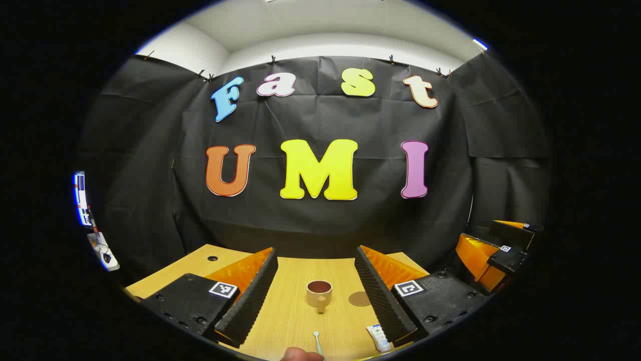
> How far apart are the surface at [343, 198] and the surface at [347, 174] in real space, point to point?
~125 millimeters
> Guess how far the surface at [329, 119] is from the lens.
~718 millimeters
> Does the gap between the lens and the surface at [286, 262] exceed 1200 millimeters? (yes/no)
no
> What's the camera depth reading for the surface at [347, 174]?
~719 millimeters
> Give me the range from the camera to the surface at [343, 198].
~713 millimeters
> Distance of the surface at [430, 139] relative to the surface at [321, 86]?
~645 millimeters
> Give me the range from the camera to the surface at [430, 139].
~640 millimeters
